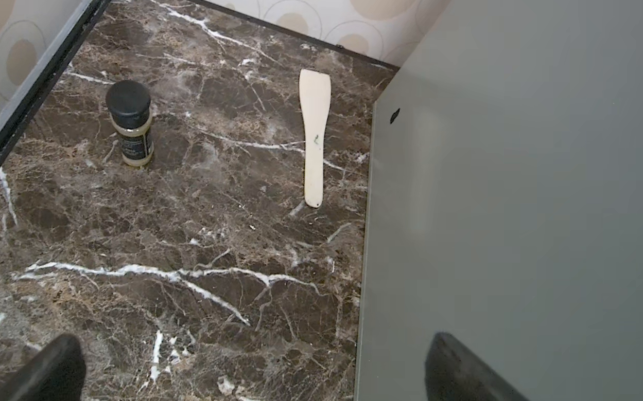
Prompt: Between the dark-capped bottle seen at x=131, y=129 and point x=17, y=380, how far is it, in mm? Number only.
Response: 289

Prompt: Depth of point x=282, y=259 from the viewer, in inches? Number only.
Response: 15.9

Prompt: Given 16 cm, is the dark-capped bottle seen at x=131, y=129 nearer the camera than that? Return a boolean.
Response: False

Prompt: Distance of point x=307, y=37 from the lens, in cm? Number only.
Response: 57.6

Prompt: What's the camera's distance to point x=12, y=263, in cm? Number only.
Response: 29.6

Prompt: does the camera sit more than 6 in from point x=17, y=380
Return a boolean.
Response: False

